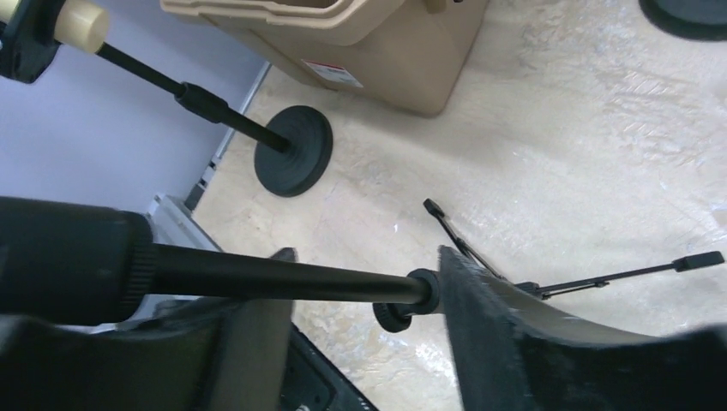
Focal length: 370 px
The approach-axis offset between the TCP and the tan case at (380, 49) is 6.5 inches.
